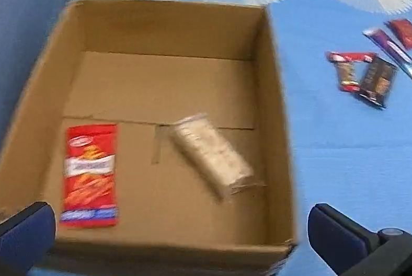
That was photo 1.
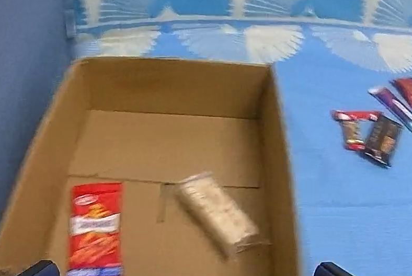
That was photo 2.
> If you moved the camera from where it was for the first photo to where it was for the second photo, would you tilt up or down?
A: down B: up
B
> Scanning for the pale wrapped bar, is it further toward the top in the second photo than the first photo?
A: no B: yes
A
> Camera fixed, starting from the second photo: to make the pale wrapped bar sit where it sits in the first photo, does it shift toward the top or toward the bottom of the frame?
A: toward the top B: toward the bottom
A
